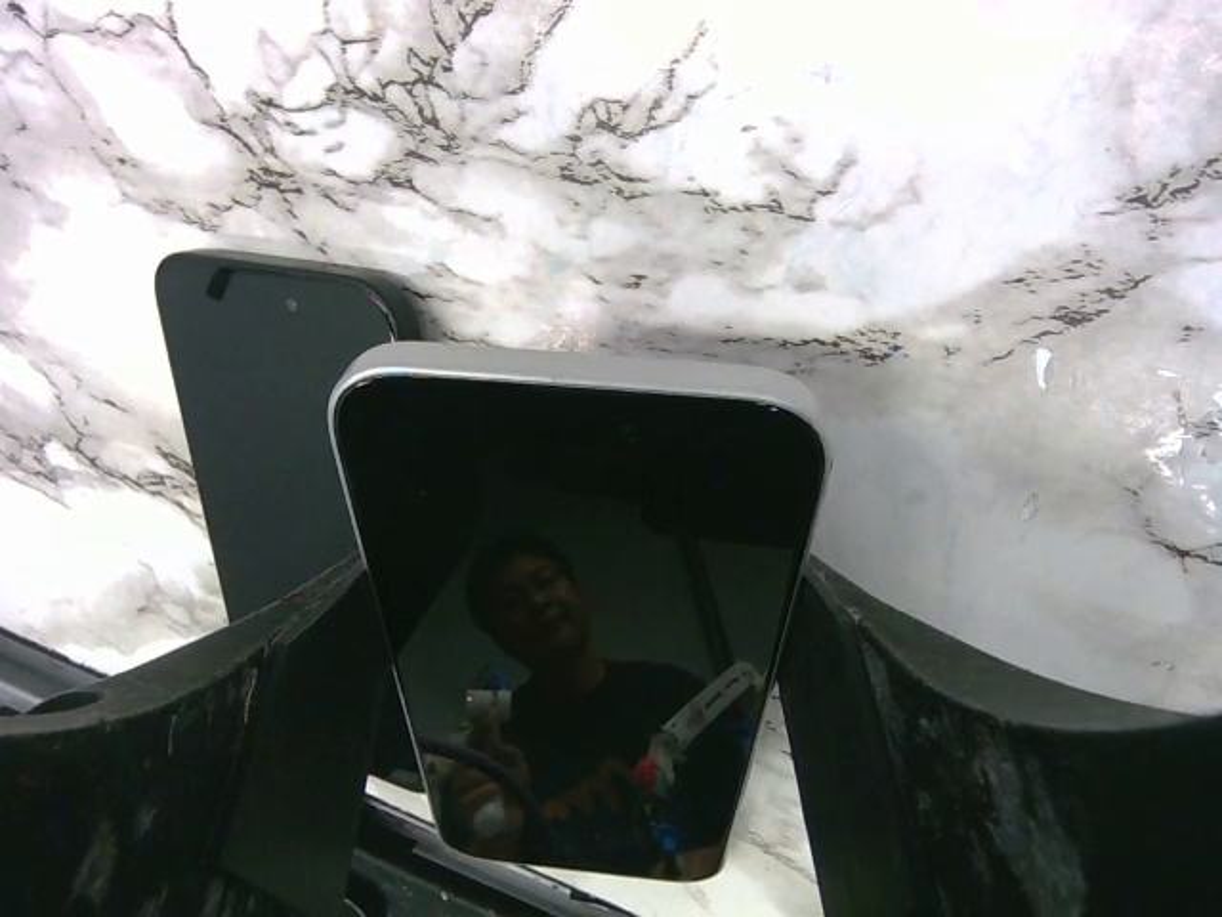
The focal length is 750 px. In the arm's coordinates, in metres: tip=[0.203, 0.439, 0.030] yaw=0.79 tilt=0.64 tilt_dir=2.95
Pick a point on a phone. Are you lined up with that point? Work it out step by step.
Phone: at (587, 526)
Spot straight below the gripper: (585, 561)
Gap right in the image ≈ 0.012 m
Gap up in the image ≈ 0.020 m
Image right, in the arm's axes = (cos(yaw), sin(yaw)) = (cos(0.79), sin(0.79)) = (0.704, 0.710)
Image up, in the arm's axes = (-sin(yaw), cos(yaw)) = (-0.710, 0.704)
Move = gap right × image right + gap up × image up = 0.012 × (0.704, 0.710) + 0.020 × (-0.710, 0.704) = (-0.006, 0.023) m
New position = tip + move = (0.203, 0.439) + (-0.006, 0.023) = (0.197, 0.462) m
Distance to move = √((-0.006)² + 0.023²) = 0.024 m
Lined up (within 0.02 m)? 0.024 ≥ 0.02, so no
